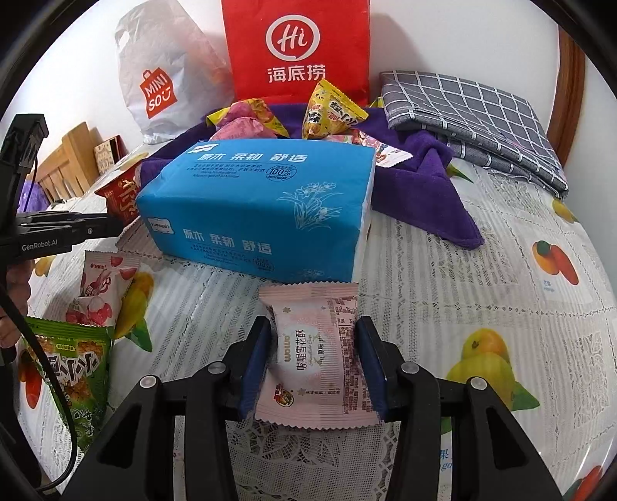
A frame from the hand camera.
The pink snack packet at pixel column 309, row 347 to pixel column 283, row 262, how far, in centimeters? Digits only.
5.0
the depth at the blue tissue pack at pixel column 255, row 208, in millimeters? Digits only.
108
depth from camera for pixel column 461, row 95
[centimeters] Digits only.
28.8
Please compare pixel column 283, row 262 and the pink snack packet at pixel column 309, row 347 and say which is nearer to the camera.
pink snack packet at pixel column 309, row 347
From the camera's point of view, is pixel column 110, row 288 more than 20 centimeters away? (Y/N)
N.
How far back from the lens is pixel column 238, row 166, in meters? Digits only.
0.127
